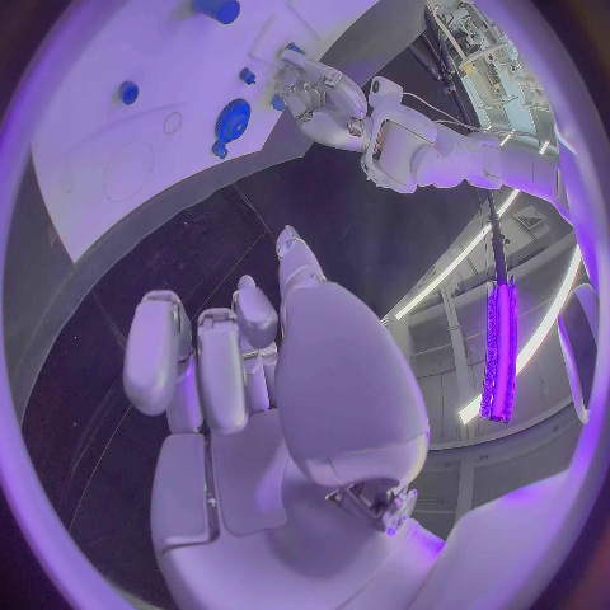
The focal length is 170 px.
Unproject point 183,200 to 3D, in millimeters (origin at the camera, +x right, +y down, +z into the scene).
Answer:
(-207, -150, 244)

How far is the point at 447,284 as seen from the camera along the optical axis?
7.667 ft

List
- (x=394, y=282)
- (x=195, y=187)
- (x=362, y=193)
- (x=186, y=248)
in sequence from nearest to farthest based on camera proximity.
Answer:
(x=195, y=187)
(x=186, y=248)
(x=362, y=193)
(x=394, y=282)

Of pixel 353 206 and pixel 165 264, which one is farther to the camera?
pixel 353 206

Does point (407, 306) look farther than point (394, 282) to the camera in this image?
Yes

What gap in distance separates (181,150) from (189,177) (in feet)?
0.211

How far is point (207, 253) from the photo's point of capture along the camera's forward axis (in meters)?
0.708

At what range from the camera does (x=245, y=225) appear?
84.4 centimetres

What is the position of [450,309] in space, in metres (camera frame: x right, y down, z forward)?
(2.325, 0.058, 2.030)

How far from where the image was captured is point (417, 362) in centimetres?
252.9

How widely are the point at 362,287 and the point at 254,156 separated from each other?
1026 millimetres

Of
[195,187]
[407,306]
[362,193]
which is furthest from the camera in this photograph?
[407,306]

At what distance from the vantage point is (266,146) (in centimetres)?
35.0

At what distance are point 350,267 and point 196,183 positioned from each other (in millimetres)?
1007

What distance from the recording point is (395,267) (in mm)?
1099

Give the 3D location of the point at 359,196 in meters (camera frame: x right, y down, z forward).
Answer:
(0.342, -0.497, 0.873)

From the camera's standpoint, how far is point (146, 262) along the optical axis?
509 millimetres

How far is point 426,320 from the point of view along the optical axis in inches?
102.49

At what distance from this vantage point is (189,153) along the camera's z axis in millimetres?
173

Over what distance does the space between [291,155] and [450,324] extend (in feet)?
8.866

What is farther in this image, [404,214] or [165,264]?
[404,214]

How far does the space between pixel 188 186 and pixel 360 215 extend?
0.931 metres

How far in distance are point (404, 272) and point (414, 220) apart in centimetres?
31.8
